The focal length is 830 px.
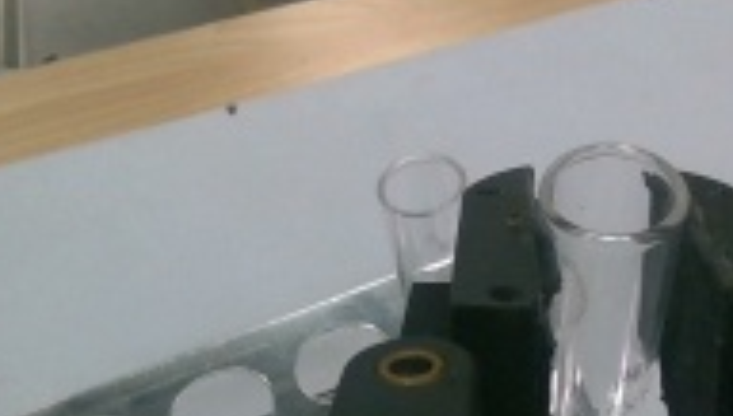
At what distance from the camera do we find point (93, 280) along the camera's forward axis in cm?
29.0

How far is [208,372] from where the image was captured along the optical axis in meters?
0.16

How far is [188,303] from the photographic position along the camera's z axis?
0.28 metres

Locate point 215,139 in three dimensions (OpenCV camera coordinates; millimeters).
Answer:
(-57, -26, 338)

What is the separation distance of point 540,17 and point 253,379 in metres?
0.30

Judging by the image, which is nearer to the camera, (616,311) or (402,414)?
(402,414)

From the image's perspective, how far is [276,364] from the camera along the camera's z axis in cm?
16.3

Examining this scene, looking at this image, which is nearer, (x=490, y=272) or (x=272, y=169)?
(x=490, y=272)

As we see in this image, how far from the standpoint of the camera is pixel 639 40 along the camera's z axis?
356 millimetres

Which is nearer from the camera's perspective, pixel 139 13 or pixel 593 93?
pixel 593 93

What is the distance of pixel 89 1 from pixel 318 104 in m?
1.66

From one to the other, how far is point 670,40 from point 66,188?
253 millimetres

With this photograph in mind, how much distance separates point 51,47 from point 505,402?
1.80 m

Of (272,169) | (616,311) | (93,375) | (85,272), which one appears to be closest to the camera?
(616,311)

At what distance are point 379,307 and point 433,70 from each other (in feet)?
0.67

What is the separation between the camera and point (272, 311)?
26.9cm

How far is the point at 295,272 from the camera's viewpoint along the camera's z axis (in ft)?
0.92

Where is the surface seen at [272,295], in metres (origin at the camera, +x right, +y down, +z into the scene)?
(-0.029, 0.028, 0.274)

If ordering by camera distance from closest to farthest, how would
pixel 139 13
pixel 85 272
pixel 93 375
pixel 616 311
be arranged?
1. pixel 616 311
2. pixel 93 375
3. pixel 85 272
4. pixel 139 13

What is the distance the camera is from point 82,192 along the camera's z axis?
323 millimetres

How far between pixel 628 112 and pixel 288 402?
21.6 centimetres

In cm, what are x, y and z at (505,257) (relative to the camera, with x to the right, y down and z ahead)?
(1.5, 0.5, 8.9)

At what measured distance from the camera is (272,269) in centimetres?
28.3
